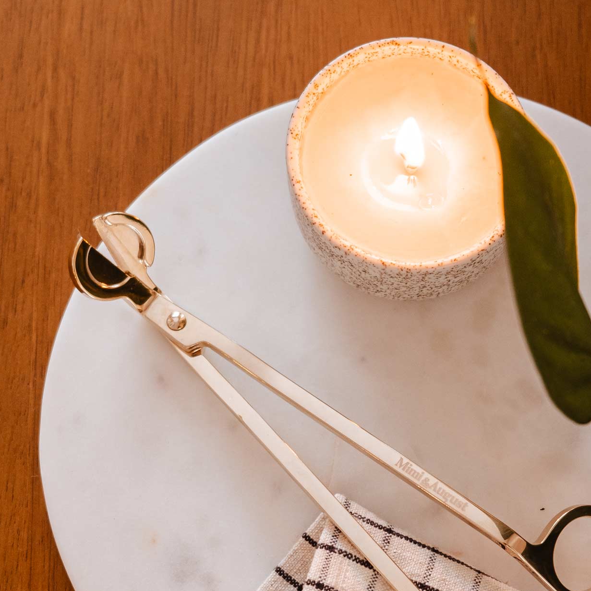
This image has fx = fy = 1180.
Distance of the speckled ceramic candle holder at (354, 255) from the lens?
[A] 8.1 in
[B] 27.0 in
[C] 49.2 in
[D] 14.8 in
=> [D]
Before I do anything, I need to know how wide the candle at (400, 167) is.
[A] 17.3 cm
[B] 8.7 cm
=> [B]
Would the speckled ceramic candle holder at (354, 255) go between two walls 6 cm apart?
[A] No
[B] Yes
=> [A]
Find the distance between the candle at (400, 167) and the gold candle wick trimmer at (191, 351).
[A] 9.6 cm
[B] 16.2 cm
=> [A]
